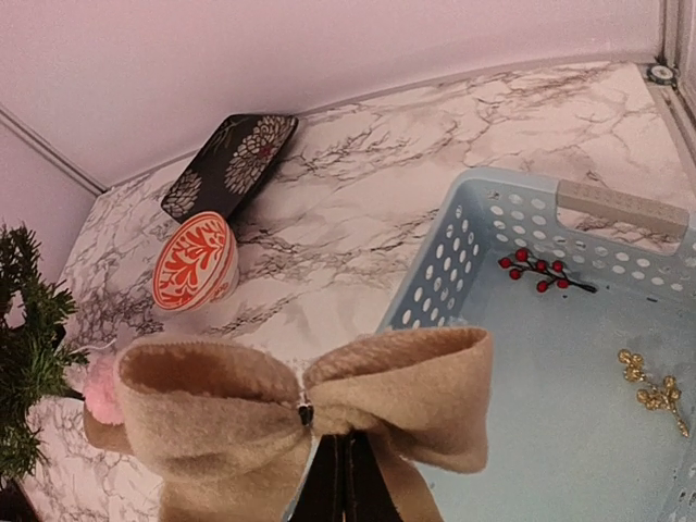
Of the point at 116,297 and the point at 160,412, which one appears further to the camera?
the point at 116,297

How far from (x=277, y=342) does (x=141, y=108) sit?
52.6cm

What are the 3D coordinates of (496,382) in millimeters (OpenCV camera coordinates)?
(106, 83, 227)

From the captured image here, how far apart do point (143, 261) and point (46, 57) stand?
449 mm

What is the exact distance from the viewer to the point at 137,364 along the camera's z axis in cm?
7.3

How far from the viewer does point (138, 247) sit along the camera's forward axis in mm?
564

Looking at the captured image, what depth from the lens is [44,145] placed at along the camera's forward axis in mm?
718

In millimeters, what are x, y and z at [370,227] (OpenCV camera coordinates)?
(29, -29, 348)

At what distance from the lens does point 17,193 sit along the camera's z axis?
0.677 metres

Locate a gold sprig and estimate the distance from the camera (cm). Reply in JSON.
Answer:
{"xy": [651, 387], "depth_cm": 17.0}

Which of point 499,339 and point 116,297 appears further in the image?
point 116,297

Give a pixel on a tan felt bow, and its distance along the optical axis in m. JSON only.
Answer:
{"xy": [239, 419], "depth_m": 0.076}

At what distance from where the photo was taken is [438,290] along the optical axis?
0.230 m

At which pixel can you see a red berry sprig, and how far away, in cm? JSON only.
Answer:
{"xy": [541, 271], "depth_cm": 23.8}

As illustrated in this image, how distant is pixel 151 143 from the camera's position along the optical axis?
0.672 meters

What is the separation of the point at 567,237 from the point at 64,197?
1.056 metres

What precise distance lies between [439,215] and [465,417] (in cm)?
15.1

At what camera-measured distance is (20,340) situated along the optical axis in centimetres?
24.6

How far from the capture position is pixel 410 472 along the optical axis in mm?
85
